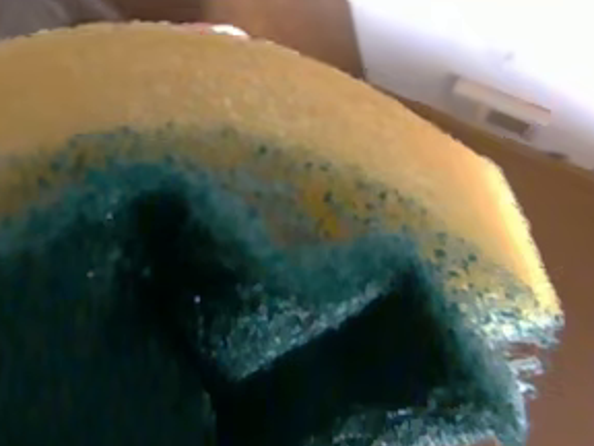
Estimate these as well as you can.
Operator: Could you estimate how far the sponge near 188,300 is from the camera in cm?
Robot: Approximately 6.5 centimeters.
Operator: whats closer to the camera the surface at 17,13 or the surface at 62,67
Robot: The surface at 62,67.
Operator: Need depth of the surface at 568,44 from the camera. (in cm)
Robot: Approximately 66.7 centimeters.
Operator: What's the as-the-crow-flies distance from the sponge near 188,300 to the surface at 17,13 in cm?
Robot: Approximately 25.2 centimeters.
